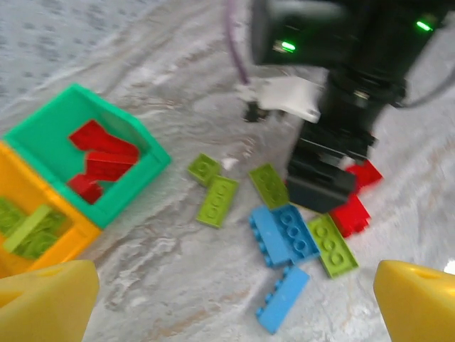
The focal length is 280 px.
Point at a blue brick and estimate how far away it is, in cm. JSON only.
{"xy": [284, 300], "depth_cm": 26.3}
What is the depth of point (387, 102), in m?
0.217
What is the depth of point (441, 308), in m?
0.064
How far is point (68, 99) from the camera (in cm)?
39.1
